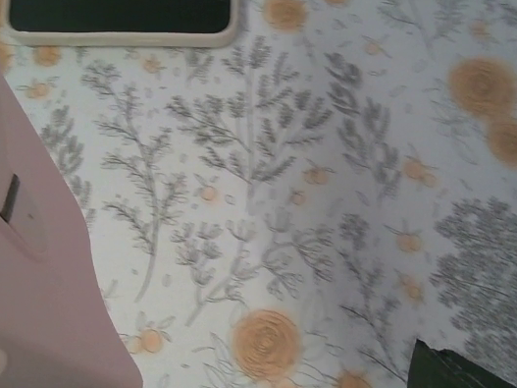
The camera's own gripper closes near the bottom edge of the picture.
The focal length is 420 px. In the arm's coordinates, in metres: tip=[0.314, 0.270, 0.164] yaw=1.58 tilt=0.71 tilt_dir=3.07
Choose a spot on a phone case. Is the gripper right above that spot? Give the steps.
Phone case: pixel (105, 38)
Spot straight below the gripper: (237, 357)
Error right in the picture: about -0.087 m
Error up in the picture: about 0.199 m
Picture right, in the arm's axes = (cos(yaw), sin(yaw)) = (cos(1.58), sin(1.58)) = (-0.009, 1.000)
Picture up, in the arm's axes = (-sin(yaw), cos(yaw)) = (-1.000, -0.009)
Move = error right * picture right + error up * picture up = -0.087 * (-0.009, 1.000) + 0.199 * (-1.000, -0.009) = (-0.198, -0.089) m
Target = tip + move = (0.314, 0.270) + (-0.198, -0.089) = (0.116, 0.181) m
Distance to move = sqrt((-0.198)^2 + (-0.089)^2) = 0.217 m
Lined up (within 0.02 m)? 0.217 >= 0.02, so no
